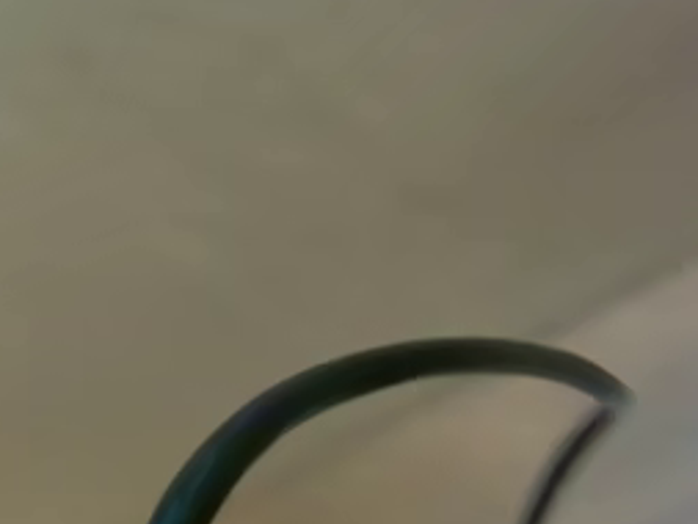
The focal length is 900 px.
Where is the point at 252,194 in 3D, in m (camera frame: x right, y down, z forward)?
(-0.064, -0.044, 0.580)

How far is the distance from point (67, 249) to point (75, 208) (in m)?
0.04

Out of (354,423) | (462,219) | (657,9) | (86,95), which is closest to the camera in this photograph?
(86,95)

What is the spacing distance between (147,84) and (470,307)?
311 millimetres

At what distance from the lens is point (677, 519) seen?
62.0 cm

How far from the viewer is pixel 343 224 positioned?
2.025 feet

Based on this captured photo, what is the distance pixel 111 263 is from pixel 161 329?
7.8 centimetres

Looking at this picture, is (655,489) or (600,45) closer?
(600,45)

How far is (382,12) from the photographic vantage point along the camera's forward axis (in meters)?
0.51

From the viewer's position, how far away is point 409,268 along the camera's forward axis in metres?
0.66

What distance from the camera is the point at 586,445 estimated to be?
0.68 m

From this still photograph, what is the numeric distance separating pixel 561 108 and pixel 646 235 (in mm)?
142

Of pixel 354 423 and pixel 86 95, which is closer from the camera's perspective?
pixel 86 95

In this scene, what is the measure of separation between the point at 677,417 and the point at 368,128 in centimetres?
28.8

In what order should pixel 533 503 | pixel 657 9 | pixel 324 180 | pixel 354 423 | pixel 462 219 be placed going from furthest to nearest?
pixel 354 423, pixel 533 503, pixel 462 219, pixel 324 180, pixel 657 9

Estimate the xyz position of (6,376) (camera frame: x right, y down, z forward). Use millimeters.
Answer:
(-263, 89, 657)

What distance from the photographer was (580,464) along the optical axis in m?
0.68

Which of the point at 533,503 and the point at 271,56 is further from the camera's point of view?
the point at 533,503

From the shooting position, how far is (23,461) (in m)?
0.74

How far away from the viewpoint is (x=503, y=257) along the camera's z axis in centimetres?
66.9

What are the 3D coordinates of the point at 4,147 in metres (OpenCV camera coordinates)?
(-0.206, -0.070, 0.511)

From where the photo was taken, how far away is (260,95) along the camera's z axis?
0.53 m

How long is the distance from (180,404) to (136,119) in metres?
0.29
